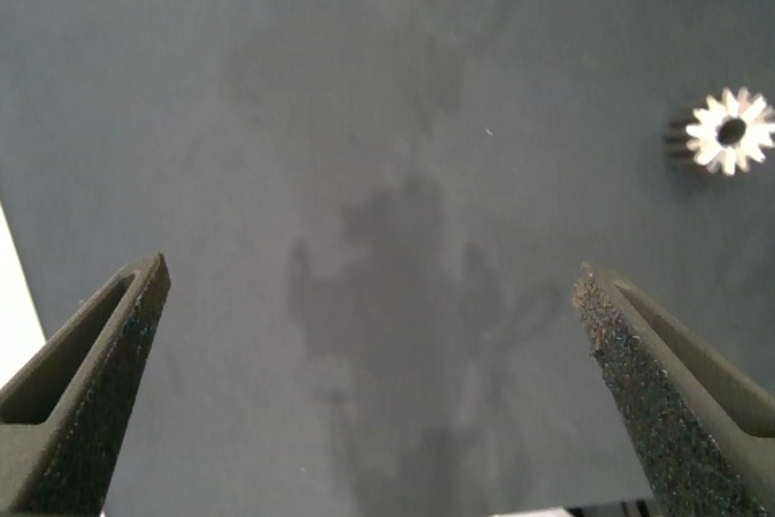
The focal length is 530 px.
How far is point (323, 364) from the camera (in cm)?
35.2
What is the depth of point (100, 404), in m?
0.087
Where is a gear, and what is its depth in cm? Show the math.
Location: (732, 131)
Endpoints: (705, 106), (759, 160)
Size in the image = √((759 - 705)² + (160 - 106)²) = 76 px
Real size ≈ 4.1 cm
Depth = focal length · real size / size in the image = 530 · 4.1 / 76 = 28.6 cm
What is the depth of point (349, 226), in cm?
33.1
